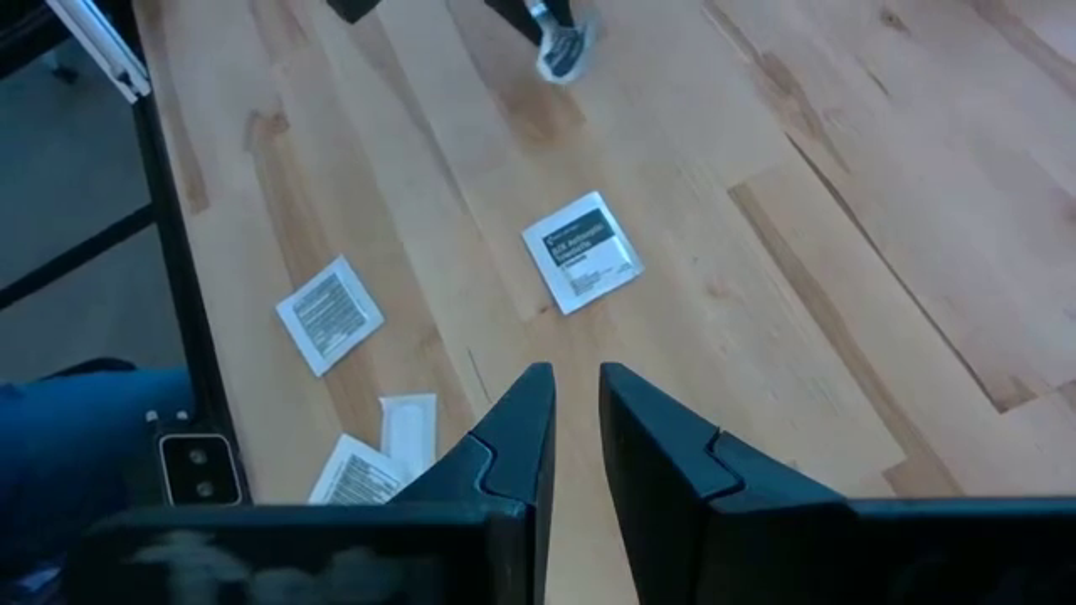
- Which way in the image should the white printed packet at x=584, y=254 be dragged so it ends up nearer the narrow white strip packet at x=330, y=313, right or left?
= left
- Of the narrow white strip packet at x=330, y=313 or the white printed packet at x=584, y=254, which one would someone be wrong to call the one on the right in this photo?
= the narrow white strip packet
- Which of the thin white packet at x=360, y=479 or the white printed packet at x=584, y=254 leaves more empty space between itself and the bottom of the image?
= the white printed packet
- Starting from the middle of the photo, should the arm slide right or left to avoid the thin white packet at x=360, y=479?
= right
